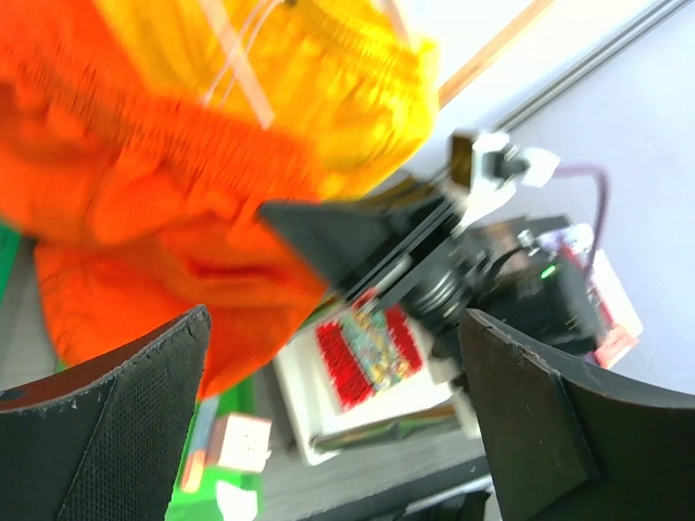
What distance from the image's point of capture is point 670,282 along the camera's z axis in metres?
0.75

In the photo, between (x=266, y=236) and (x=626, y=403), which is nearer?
(x=626, y=403)

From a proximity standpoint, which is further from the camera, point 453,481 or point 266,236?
point 453,481

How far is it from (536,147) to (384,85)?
2.157 feet

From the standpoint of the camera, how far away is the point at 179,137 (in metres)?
0.25

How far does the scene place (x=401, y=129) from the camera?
0.46 metres

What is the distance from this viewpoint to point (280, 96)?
0.51 m

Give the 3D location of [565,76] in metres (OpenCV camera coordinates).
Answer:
(0.459, -0.395, 0.894)

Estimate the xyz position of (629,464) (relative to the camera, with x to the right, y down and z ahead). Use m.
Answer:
(0.042, 0.030, 0.063)

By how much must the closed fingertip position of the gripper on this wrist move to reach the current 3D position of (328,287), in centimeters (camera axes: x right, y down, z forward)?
(-1.0, -0.2, 13.6)

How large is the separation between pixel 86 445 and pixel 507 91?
101.5 cm

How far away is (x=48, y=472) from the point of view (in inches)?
2.51

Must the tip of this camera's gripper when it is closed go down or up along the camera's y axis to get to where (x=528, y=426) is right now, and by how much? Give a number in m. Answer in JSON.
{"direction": "down", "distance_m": 0.018}

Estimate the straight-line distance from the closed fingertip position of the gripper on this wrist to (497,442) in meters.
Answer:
0.06

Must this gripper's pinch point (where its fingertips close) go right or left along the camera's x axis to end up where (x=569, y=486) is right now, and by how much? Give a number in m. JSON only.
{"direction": "right", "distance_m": 0.044}

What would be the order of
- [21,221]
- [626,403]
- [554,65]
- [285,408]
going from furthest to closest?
[554,65] > [285,408] > [21,221] > [626,403]

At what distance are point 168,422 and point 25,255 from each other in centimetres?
54.7

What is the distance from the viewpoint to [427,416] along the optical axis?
411 mm

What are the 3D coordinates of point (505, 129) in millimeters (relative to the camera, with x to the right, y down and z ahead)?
(372, -316, 1006)

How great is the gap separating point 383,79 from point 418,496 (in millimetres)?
663

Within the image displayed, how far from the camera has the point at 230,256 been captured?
298mm

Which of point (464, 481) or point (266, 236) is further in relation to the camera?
point (464, 481)

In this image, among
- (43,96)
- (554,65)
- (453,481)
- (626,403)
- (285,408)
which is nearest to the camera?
(626,403)

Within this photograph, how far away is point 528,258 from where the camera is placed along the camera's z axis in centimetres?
53.2

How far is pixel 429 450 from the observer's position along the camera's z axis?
2.557 ft

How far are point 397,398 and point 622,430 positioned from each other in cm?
66.7
